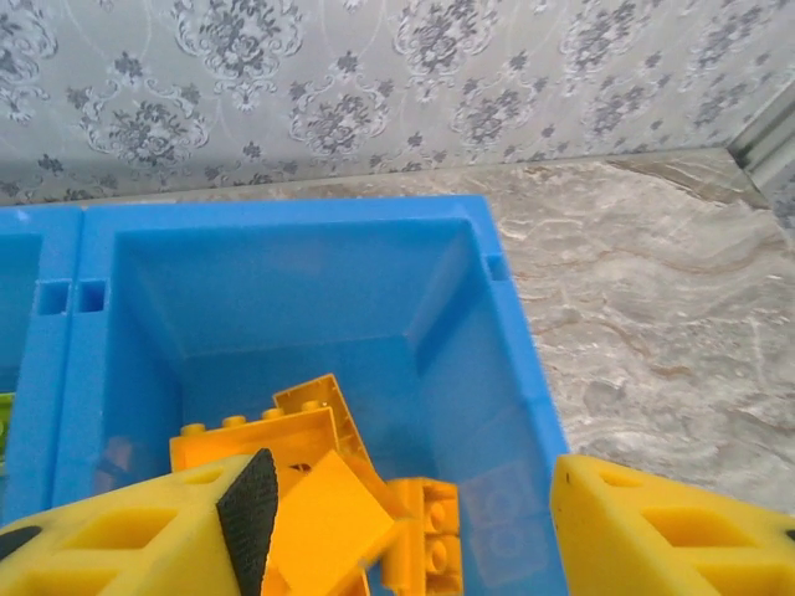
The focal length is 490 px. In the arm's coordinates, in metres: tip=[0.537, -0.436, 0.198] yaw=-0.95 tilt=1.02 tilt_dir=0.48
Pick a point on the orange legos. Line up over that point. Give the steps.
Orange legos: at (311, 435)
Spot straight below the gripper: (345, 540)
Gap right in the picture ≈ -0.018 m
Gap up in the picture ≈ 0.041 m
Picture right, in the arm's axes = (cos(yaw), sin(yaw)) = (cos(-0.95), sin(-0.95)) = (0.582, -0.813)
Picture up, in the arm's axes = (-sin(yaw), cos(yaw)) = (0.813, 0.582)
Move = gap right × picture right + gap up × picture up = -0.018 × (0.582, -0.813) + 0.041 × (0.813, 0.582) = (0.023, 0.038) m
Goal = tip + move = (0.537, -0.436) + (0.023, 0.038) = (0.560, -0.398) m
Length of the move = √(0.023² + 0.038²) = 0.044 m
Lined up to begin with (within 0.02 m)? 0.044 ≥ 0.02, so no
